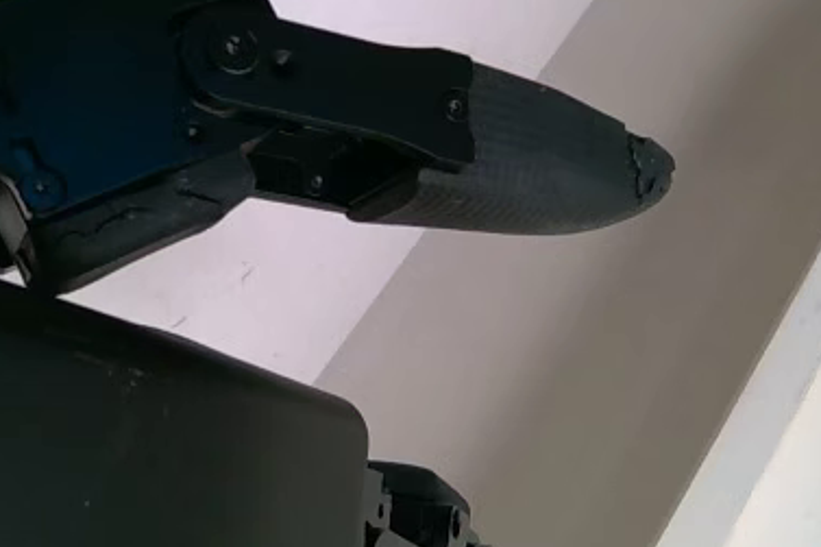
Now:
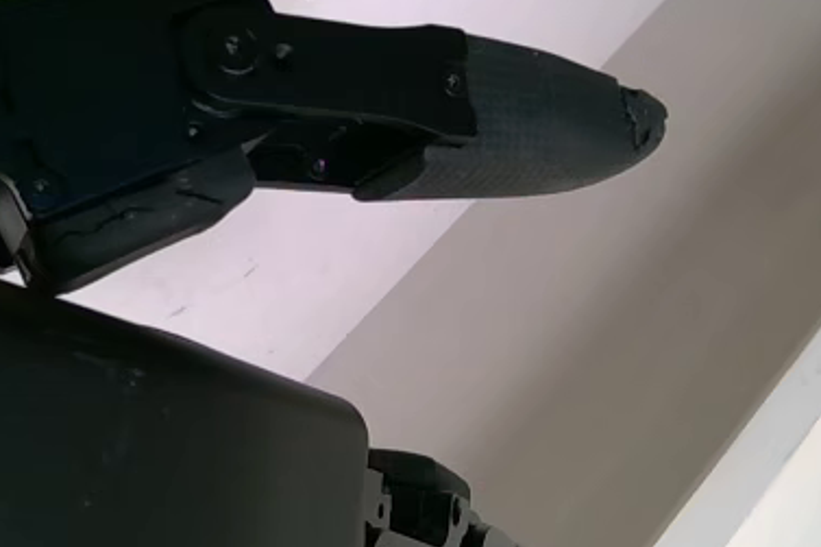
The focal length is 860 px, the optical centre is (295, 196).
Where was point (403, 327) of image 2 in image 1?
[404, 320]
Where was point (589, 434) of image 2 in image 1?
[601, 405]
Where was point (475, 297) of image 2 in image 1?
[471, 282]
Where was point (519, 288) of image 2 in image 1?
[513, 269]
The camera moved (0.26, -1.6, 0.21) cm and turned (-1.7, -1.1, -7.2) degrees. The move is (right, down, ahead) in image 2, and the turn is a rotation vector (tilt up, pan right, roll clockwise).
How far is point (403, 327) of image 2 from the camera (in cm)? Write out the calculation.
Same point in image 1: (404, 320)
Lens distortion: small
With the camera's turn undone = (404, 320) rotated by (1.7, 1.1, 7.2) degrees = (406, 308)
Shift in y = 308 − 327 = -19 px
Pixels from centre = 308 − 196 = 112 px
Depth = (focal length × move down − pixels from centre × move ahead) ÷ shift = (860 × (-1.6) − 112 × 0.21) ÷ (-19) = (-1376 − 23.52) ÷ (-19) = -1399.52 ÷ (-19) = 73.7 cm
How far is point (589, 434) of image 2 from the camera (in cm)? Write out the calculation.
Same point in image 1: (601, 405)
Lens distortion: small
With the camera's turn undone = (601, 405) rotated by (1.7, 1.1, 7.2) degrees = (590, 417)
Shift in y = 417 − 434 = -17 px
Pixels from centre = 417 − 196 = 221 px
Depth = (focal length × move down − pixels from centre × move ahead) ÷ shift = (860 × (-1.6) − 221 × 0.21) ÷ (-17) = (-1376 − 46.41) ÷ (-17) = -1422.41 ÷ (-17) = 83.7 cm
